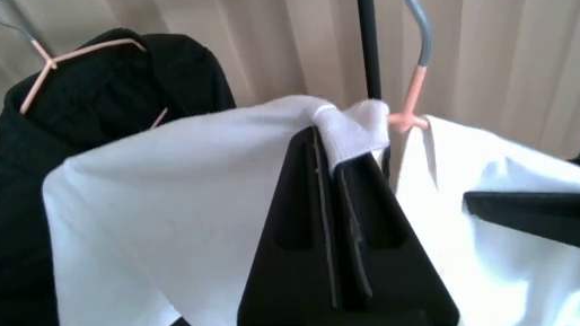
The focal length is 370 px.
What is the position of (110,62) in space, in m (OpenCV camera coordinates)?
(-0.210, -0.118, 0.427)

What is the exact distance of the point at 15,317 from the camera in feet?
1.099

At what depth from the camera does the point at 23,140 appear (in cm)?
32.9

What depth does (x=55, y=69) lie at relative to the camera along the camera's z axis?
385mm

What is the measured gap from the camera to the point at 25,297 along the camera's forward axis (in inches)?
13.35

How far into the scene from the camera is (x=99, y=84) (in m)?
0.421

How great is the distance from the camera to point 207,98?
495 millimetres

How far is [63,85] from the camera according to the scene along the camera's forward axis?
0.387 metres

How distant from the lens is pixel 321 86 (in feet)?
2.580

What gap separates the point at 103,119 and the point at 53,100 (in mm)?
57

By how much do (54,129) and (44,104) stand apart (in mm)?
26

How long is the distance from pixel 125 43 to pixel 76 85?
0.252 ft

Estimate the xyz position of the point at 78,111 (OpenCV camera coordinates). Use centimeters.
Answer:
(-23.3, -5.8, 40.4)

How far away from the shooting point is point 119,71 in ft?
1.430

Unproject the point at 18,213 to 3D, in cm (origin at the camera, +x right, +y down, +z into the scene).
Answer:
(-24.2, 4.5, 32.9)
